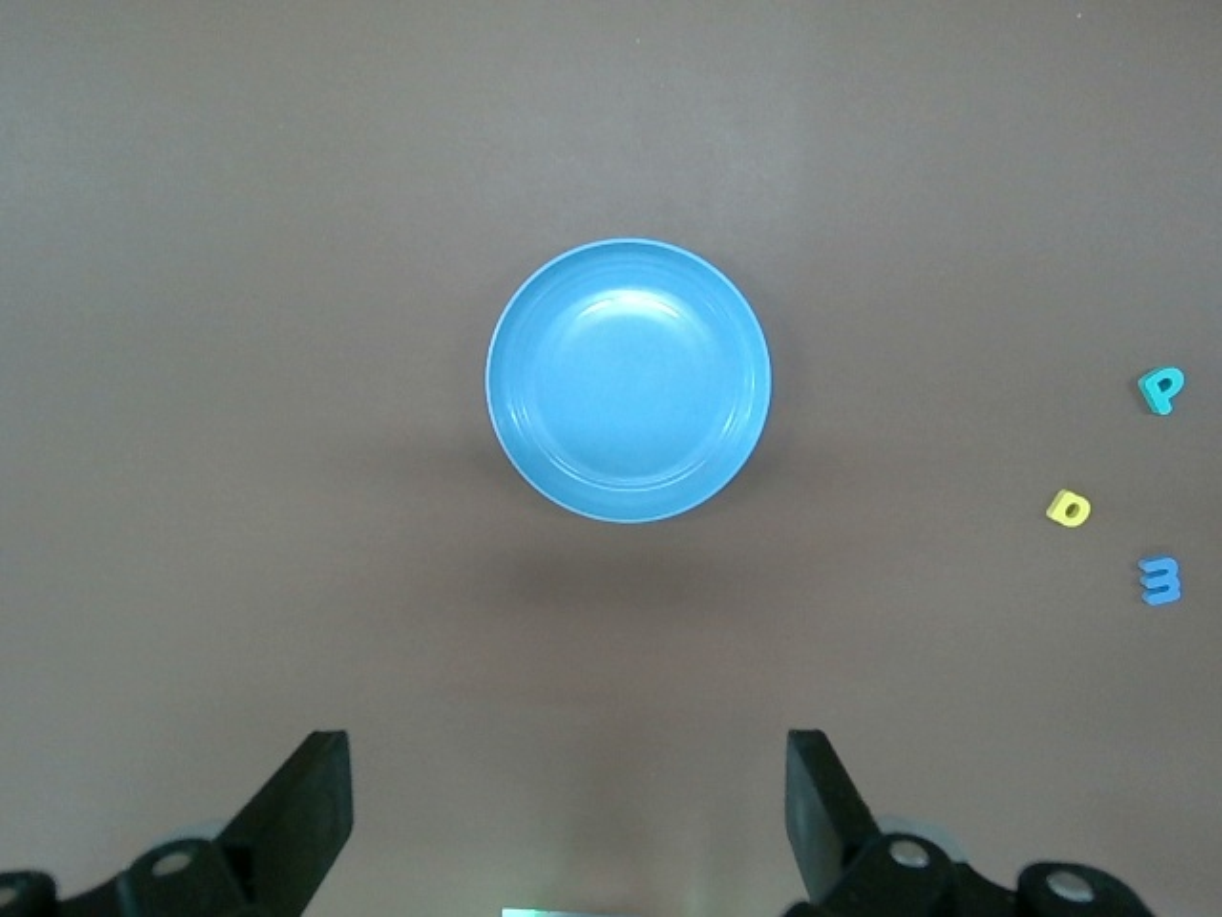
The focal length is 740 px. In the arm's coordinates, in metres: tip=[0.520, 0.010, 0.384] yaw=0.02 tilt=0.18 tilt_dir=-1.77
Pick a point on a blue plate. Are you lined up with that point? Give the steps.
Blue plate: pixel (631, 377)
Where the gripper would land: (623, 413)
Error right in the image ≈ 0.006 m
Error up in the image ≈ 0.026 m
Image right, in the arm's axes = (cos(yaw), sin(yaw)) = (cos(0.02), sin(0.02)) = (1.000, 0.020)
Image up, in the arm's axes = (-sin(yaw), cos(yaw)) = (-0.020, 1.000)
Move = error right * image right + error up * image up = 0.006 * (1.000, 0.020) + 0.026 * (-0.020, 1.000) = (0.005, 0.026) m
Target = tip + move = (0.520, 0.010) + (0.005, 0.026) = (0.525, 0.036) m
Distance to move = sqrt(0.005^2 + 0.026^2) = 0.026 m
Lined up (within 0.02 m)? 0.026 >= 0.02, so no
